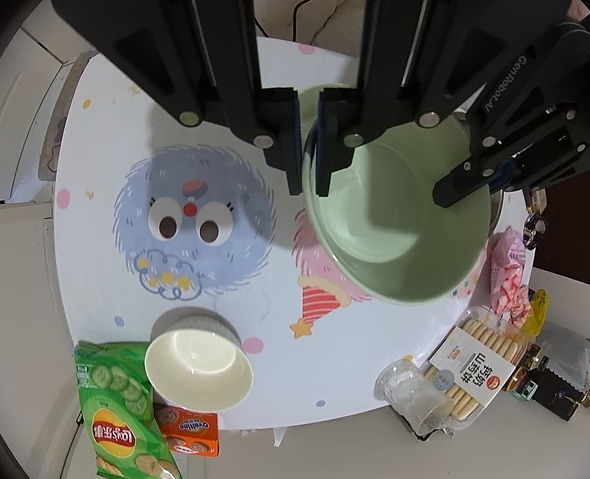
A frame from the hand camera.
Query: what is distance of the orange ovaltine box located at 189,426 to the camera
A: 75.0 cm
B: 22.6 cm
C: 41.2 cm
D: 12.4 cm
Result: B: 22.6 cm
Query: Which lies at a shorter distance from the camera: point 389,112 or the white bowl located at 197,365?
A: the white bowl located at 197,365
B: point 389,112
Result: B: point 389,112
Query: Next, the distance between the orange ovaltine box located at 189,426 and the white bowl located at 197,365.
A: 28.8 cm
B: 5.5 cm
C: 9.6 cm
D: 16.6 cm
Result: C: 9.6 cm
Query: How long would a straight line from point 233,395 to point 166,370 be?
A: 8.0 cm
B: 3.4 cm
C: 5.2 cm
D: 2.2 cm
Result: A: 8.0 cm
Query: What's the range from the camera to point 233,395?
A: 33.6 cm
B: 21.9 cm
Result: B: 21.9 cm
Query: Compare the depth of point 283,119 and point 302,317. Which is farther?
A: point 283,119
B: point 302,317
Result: B: point 302,317
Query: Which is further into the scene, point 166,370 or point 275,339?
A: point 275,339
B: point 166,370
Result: A: point 275,339
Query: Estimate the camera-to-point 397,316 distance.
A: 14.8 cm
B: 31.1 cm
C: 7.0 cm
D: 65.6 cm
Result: B: 31.1 cm
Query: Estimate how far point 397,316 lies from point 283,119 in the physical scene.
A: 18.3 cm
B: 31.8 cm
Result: B: 31.8 cm
